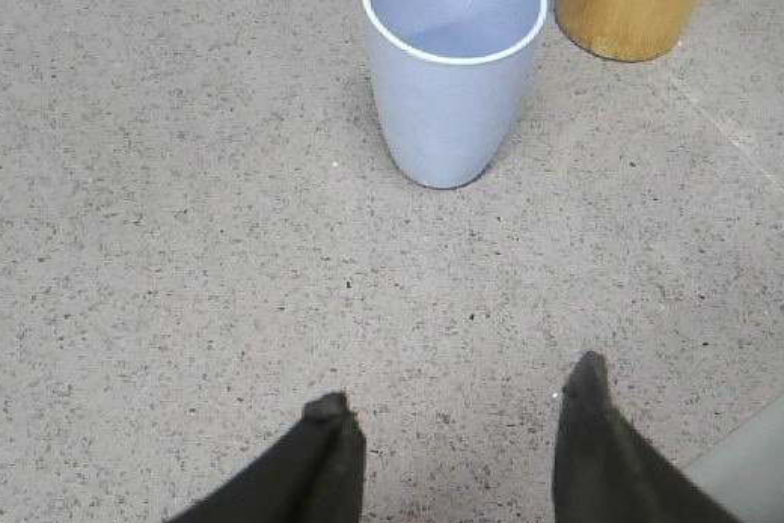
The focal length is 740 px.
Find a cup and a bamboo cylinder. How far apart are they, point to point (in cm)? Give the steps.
Cup: pixel (454, 15), depth: about 36.1 cm
Bamboo cylinder: pixel (626, 3), depth: about 41.6 cm
Offset across the image: about 9.8 cm
Depth offset = 41.6 - 36.1 = 5.5 cm
Total distance = sqrt(offset across the image^2 + depth offset^2) = sqrt(9.8^2 + 5.5^2) = 11.2 cm
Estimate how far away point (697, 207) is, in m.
0.40
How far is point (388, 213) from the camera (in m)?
0.38
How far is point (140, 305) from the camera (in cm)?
34.4
